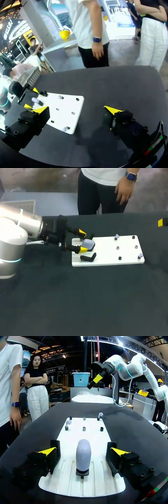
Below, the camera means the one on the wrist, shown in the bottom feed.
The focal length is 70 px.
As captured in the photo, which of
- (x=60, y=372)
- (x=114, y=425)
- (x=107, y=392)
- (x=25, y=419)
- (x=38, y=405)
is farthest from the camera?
(x=60, y=372)

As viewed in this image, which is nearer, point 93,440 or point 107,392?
point 93,440

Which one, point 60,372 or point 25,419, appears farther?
point 60,372

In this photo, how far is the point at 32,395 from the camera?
81.1 cm

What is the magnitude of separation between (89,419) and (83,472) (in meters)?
0.246

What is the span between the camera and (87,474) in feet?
0.293

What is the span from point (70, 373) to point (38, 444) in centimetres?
612.5

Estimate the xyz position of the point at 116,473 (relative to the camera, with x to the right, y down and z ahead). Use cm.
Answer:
(6.2, 10.1, 10.1)

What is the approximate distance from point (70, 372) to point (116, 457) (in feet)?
20.378

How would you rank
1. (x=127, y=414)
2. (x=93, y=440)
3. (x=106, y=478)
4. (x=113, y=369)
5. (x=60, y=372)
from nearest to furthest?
(x=106, y=478) < (x=93, y=440) < (x=113, y=369) < (x=127, y=414) < (x=60, y=372)

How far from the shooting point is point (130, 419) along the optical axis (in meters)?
0.359

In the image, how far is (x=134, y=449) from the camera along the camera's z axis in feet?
0.525

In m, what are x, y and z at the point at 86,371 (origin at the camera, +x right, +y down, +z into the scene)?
(0.090, -1.819, 2.334)

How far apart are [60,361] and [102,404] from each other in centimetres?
630.4

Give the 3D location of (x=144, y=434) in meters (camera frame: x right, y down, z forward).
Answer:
(0.244, 0.058, 0.219)

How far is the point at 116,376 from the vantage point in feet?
2.929

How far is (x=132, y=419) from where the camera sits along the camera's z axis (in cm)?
35.9

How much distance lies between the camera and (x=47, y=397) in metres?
1.024

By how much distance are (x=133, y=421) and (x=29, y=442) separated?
0.463 meters

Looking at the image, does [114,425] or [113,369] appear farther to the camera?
[113,369]

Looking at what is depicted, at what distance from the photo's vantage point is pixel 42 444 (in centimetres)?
18.1

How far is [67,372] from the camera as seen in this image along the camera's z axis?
4.853m

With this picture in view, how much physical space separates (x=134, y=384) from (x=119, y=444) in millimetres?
5728
